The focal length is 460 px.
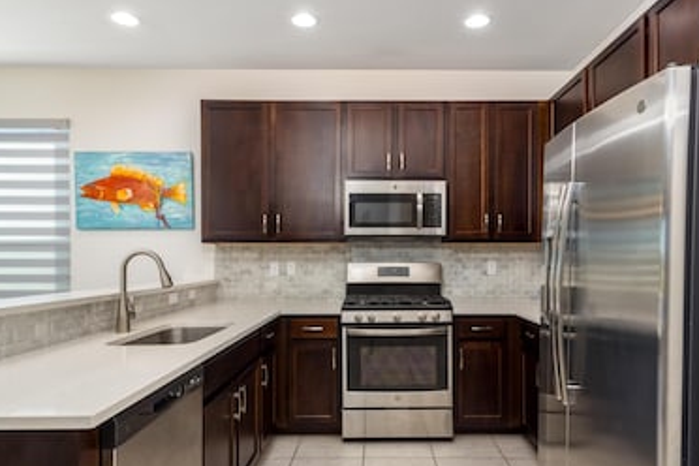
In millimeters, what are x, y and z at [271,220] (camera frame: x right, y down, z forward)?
(-572, -78, 3607)

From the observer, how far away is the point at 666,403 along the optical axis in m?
1.14

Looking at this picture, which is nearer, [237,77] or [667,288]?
[667,288]

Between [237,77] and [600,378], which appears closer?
[600,378]

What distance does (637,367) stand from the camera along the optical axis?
124cm

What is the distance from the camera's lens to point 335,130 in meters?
3.59

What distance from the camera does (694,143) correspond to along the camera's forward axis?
1158mm

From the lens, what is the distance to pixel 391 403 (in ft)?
10.1

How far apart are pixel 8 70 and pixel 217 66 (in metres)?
1.71

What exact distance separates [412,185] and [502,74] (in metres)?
1.29

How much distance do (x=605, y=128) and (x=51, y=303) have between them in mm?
2180

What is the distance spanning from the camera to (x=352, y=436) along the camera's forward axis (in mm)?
3093

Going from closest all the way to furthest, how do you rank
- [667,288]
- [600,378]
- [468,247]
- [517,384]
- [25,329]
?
[667,288] < [600,378] < [25,329] < [517,384] < [468,247]

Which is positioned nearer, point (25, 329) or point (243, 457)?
point (25, 329)

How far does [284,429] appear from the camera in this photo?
3.19m

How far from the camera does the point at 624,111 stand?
4.55 feet

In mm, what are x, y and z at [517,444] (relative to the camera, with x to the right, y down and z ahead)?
(1148, 1435, 2978)

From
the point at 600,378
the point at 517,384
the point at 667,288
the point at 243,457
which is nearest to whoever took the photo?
the point at 667,288

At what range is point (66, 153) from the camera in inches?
160

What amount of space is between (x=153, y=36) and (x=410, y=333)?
270cm

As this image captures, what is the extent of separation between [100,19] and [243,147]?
1.15 metres

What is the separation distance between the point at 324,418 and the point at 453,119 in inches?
93.9

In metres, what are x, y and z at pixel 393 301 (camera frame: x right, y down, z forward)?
(0.35, 0.52, 3.43)
